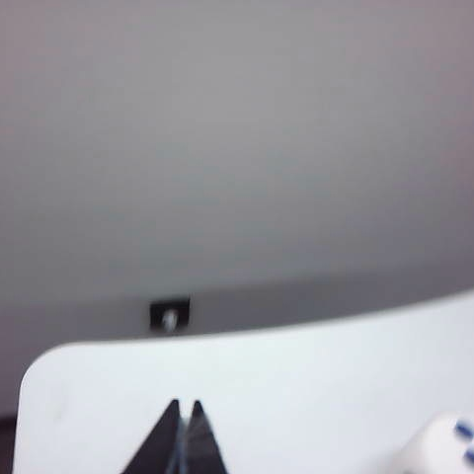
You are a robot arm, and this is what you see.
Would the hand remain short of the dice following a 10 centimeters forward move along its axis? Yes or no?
Yes
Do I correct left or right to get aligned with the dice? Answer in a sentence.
Pretty sure it's right.
